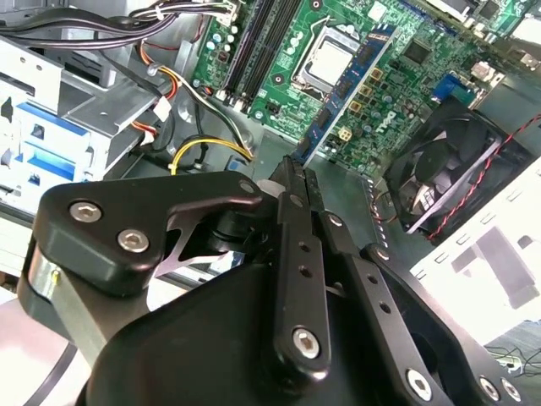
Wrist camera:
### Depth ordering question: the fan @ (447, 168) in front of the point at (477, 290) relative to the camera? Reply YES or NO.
YES

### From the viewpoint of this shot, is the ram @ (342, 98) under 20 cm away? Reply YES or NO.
YES

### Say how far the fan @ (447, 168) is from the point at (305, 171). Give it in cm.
14.8 cm

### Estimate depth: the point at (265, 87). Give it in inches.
13.5 in

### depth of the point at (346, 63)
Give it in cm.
31.8 cm

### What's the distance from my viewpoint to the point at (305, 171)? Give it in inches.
6.3 in

